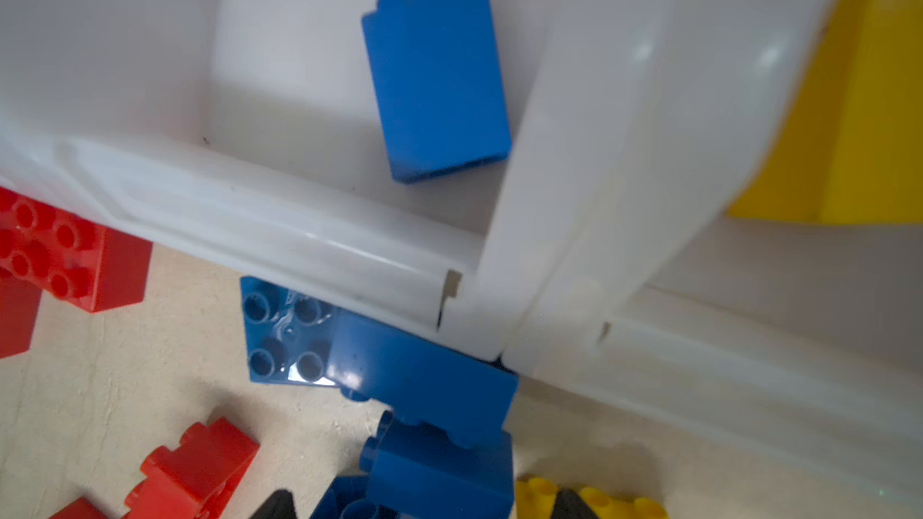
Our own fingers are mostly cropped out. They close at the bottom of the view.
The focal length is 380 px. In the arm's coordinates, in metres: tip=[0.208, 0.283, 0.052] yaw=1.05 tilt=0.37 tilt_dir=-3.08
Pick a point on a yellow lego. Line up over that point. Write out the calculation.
Yellow lego: at (867, 118)
Going straight down, the gripper lands at: (426, 494)
Error right in the picture ~ 0.083 m
Error up in the picture ~ 0.084 m
Picture right, in the arm's axes = (cos(yaw), sin(yaw)) = (cos(1.05), sin(1.05)) = (0.498, 0.867)
Picture up, in the arm's axes = (-sin(yaw), cos(yaw)) = (-0.867, 0.498)
Move = error right * picture right + error up * picture up = 0.083 * (0.498, 0.867) + 0.084 * (-0.867, 0.498) = (-0.031, 0.114) m
Goal = tip + move = (0.208, 0.283) + (-0.031, 0.114) = (0.177, 0.397) m
Length of the move = sqrt((-0.031)**2 + 0.114**2) = 0.118 m
Already lined up (within 0.02 m)? 0.118 >= 0.02, so no
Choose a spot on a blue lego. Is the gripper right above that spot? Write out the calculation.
Blue lego: at (436, 83)
Going straight down, the gripper lands at: (426, 494)
Error right in the picture ~ 0.001 m
Error up in the picture ~ 0.099 m
Picture right, in the arm's axes = (cos(yaw), sin(yaw)) = (cos(1.05), sin(1.05)) = (0.498, 0.867)
Picture up, in the arm's axes = (-sin(yaw), cos(yaw)) = (-0.867, 0.498)
Move = error right * picture right + error up * picture up = 0.001 * (0.498, 0.867) + 0.099 * (-0.867, 0.498) = (-0.085, 0.050) m
Goal = tip + move = (0.208, 0.283) + (-0.085, 0.050) = (0.123, 0.333) m
Length of the move = sqrt((-0.085)**2 + 0.050**2) = 0.099 m
Lined up (within 0.02 m)? 0.099 >= 0.02, so no
